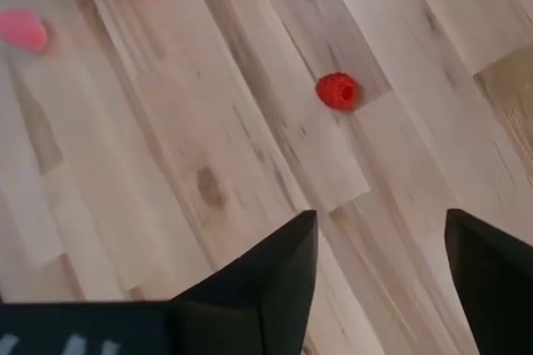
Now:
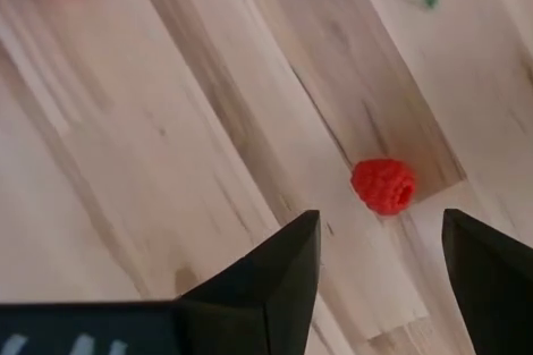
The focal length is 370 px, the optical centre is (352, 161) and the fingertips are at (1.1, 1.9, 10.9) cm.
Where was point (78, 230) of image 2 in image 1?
[135, 146]
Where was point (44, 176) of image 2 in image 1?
[117, 108]
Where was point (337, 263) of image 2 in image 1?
[308, 156]
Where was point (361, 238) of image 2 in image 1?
[323, 134]
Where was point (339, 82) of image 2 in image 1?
[312, 32]
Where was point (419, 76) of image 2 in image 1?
[361, 25]
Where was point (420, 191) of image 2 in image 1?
[363, 99]
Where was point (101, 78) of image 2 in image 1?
[162, 40]
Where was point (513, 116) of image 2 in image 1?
[420, 46]
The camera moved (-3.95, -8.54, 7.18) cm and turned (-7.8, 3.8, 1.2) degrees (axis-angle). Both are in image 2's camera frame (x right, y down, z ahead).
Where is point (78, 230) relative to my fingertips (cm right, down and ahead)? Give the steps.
Same point in image 1: (135, 146)
Lens distortion: small
Without the rotation = (135, 146) rotated by (7.8, -3.8, -1.2) degrees = (96, 98)
Shift in y = 98 - 230 = -132 px
Pixels from centre = 98 - 161 = -63 px
Depth = (focal length · move down - pixels from centre · move ahead) / shift = (370 · (-8.54) - (-63) · 7.18) / (-132) = (-3159.8 - (-452.34)) / (-132) = -2707.46 / (-132) = 20.5 cm
Right of the camera ≈ -15.4 cm
Down from the camera ≈ 3.9 cm
Offset = (right, down, depth) - fingertips = (-15.4, 3.9, 20.5) - (1.1, 1.9, 10.9) = (-16.5, 2.0, 9.6) cm
Would closing now pinch that exact spot? no
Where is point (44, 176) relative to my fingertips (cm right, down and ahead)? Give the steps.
Same point in image 1: (117, 108)
Lens distortion: small
Without the rotation = (117, 108) rotated by (7.8, -3.8, -1.2) degrees = (72, 57)
Shift in y = 57 - 176 = -119 px
Pixels from centre = 57 - 161 = -104 px
Depth = (focal length · move down - pixels from centre · move ahead) / shift = (370 · (-8.54) - (-104) · 7.18) / (-119) = (-3159.8 - (-746.72)) / (-119) = -2413.08 / (-119) = 20.3 cm
Right of the camera ≈ -17.1 cm
Down from the camera ≈ 0.8 cm
Offset = (right, down, depth) - fingertips = (-17.1, 0.8, 20.3) - (1.1, 1.9, 10.9) = (-18.2, -1.1, 9.4) cm
Would closing now pinch that exact spot? no
